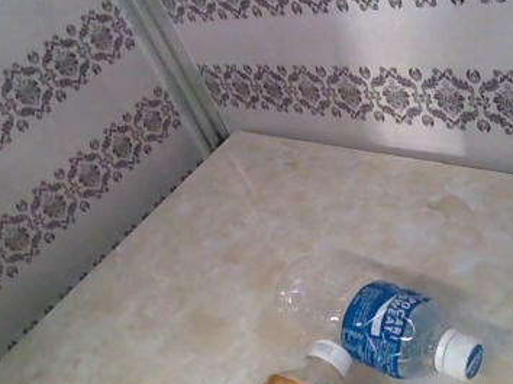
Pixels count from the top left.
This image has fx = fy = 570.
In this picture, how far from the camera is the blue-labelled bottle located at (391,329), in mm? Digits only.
395
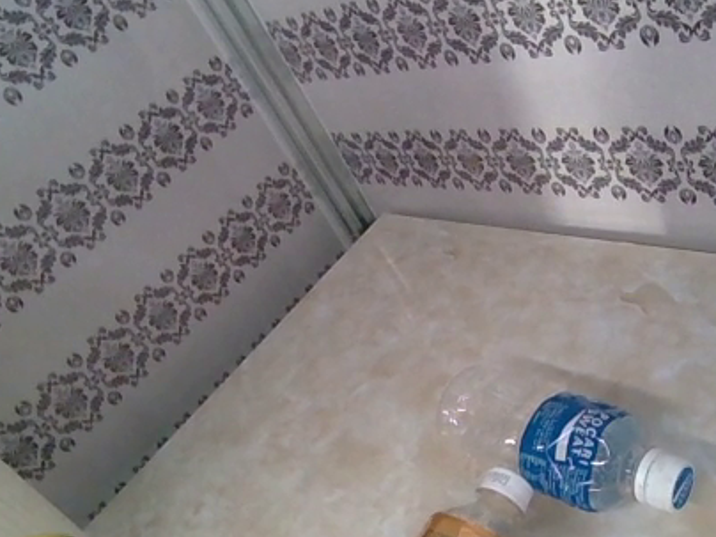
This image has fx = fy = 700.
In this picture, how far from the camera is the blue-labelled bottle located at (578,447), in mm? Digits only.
394
